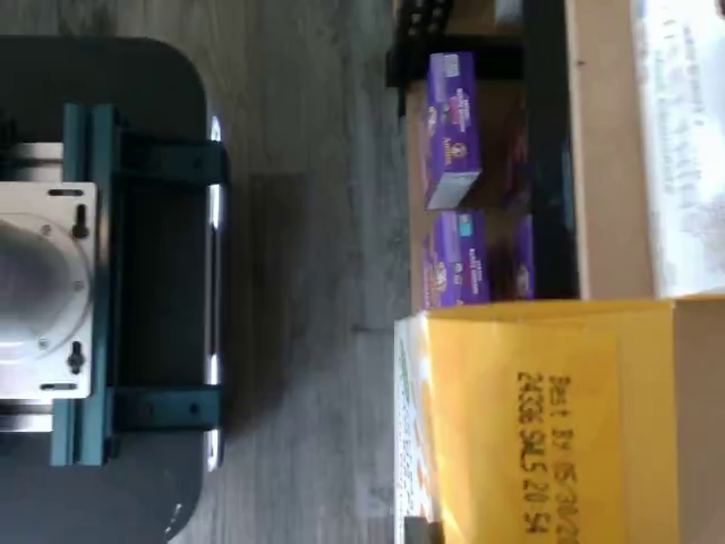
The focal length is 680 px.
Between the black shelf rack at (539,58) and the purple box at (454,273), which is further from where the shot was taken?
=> The purple box.
